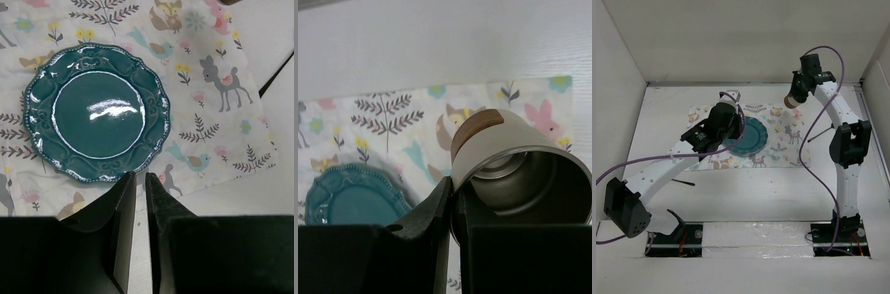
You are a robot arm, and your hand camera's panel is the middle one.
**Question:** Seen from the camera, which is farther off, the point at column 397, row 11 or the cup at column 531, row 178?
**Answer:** point at column 397, row 11

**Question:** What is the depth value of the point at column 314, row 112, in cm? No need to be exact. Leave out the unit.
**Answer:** 38

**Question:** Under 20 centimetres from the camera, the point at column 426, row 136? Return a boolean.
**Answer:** false

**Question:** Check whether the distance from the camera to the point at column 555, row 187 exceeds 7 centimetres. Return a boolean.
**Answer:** true

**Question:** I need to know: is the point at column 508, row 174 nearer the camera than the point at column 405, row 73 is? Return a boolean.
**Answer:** true

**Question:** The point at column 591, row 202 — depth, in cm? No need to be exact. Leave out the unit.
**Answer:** 13

